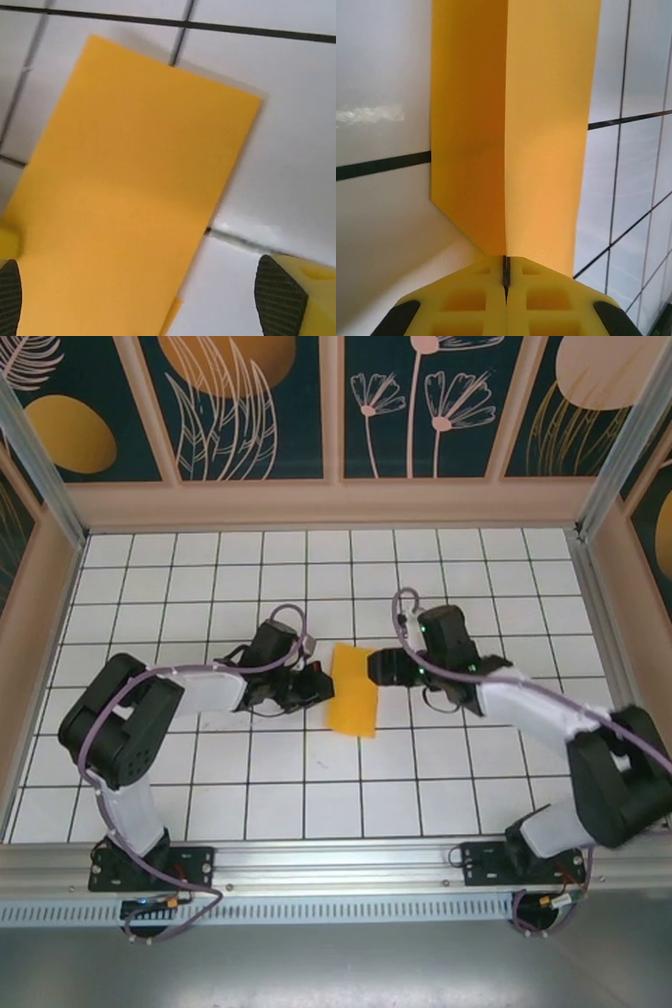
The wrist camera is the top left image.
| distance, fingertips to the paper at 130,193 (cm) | 10 |
